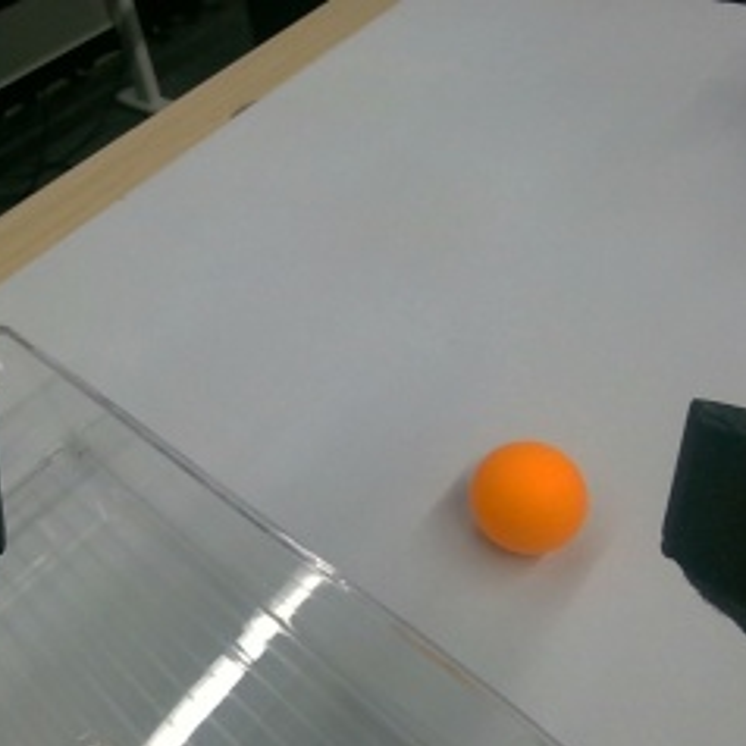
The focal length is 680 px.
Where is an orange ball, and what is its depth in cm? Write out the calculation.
Location: (528, 487)
Edge pixels: (471, 498), (587, 498)
Size in the image = 587 − 471 = 116 px
True size ≈ 3.9 cm
Depth = focal length × true size ÷ size in the image = 680 × 3.9 ÷ 116 = 22.9 cm
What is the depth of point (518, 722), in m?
0.22
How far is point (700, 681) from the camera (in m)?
0.22
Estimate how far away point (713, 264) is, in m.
0.34
